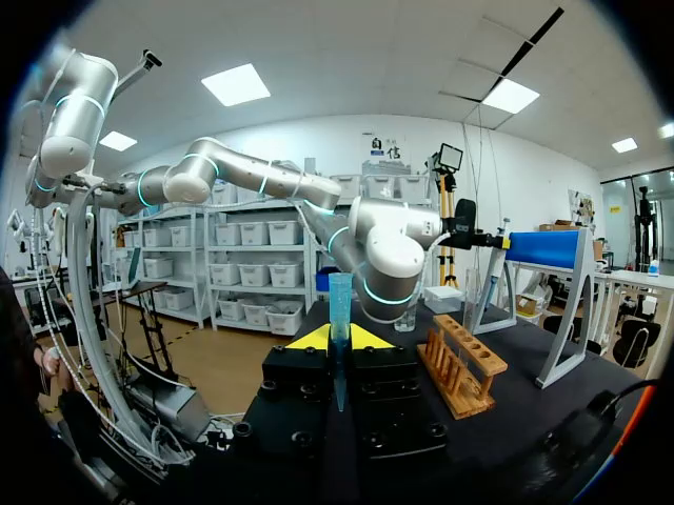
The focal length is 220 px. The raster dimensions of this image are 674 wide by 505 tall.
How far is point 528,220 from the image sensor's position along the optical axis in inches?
95.96

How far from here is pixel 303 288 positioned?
2069 millimetres

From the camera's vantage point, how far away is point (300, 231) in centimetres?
223.1

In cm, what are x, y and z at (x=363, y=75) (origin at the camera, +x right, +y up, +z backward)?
(22.3, 170.6, -173.8)

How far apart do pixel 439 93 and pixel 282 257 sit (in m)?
2.671

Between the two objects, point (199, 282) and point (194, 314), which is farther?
point (199, 282)

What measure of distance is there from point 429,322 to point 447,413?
0.397 m

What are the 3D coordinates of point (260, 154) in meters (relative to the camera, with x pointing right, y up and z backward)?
(-1.054, 1.192, -2.592)

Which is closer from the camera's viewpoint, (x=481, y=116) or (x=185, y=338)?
(x=185, y=338)

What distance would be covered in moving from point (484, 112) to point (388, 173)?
1.646 m

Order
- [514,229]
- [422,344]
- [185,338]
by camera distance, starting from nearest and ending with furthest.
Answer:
[422,344], [185,338], [514,229]

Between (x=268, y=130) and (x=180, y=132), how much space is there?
1.418m

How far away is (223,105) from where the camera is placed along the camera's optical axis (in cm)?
200.7

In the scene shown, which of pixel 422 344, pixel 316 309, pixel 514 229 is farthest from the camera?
pixel 514 229

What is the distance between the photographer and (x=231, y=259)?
8.510ft

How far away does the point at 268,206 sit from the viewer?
205.6 centimetres

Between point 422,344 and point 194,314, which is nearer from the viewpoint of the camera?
point 422,344

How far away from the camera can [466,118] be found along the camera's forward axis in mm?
2303

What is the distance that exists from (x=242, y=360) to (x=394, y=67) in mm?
3005

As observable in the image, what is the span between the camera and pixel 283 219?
8.162ft

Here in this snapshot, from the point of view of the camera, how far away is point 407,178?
198.2 centimetres

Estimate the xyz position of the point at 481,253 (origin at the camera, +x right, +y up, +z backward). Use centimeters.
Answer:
(183.4, -9.8, -249.4)

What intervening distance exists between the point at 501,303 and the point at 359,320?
2.642 meters
